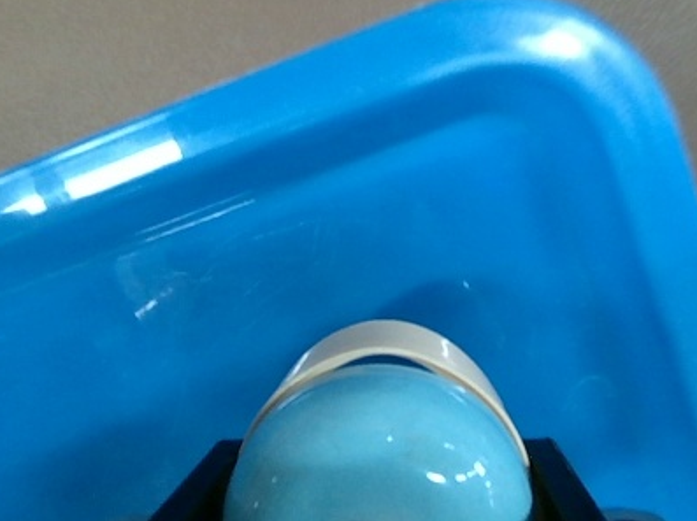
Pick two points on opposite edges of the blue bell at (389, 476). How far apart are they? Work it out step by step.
Actual size ≈ 5.5 cm
Edge pixels: (232, 476), (531, 476)
Size in the image = 531 − 232 = 299 px
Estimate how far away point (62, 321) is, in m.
0.17
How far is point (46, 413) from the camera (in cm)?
17.8
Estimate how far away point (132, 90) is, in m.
0.17
